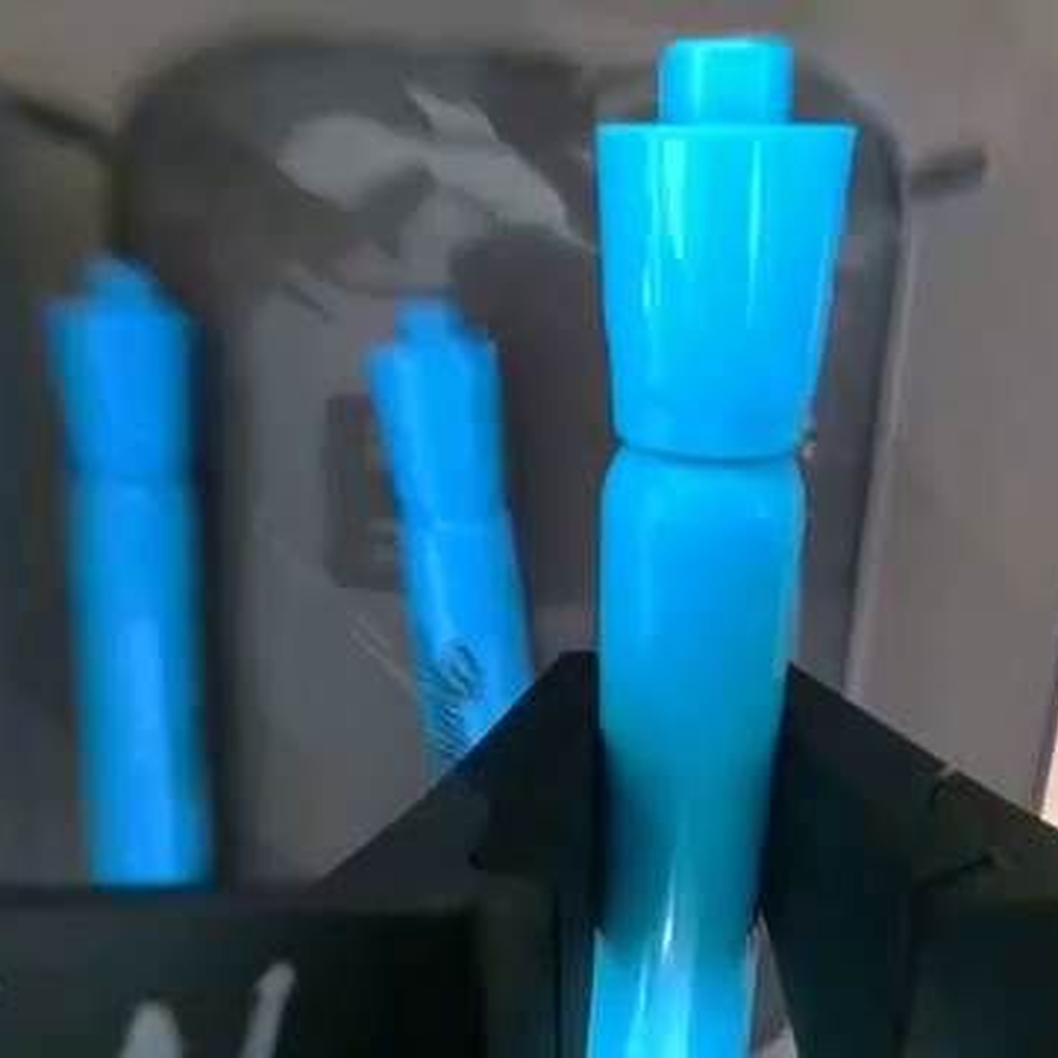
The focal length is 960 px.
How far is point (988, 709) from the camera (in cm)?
16.1
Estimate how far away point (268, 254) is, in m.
0.144
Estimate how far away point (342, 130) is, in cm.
14.1
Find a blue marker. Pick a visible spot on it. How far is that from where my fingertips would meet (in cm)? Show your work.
Where the fingertips would meet: at (678, 704), depth ≈ 11.0 cm
Blue marker: at (121, 333), depth ≈ 13.1 cm
Ahead = object depth − fingertip depth = 13.1 − 11.0 = 2.1 cm
Right of the fingertips ≈ -7.5 cm
Down from the fingertips ≈ -4.7 cm
Distance = √(ahead² + right² + down²) = √(2.1² + (-7.5)² + (-4.7)²) = 9.1 cm
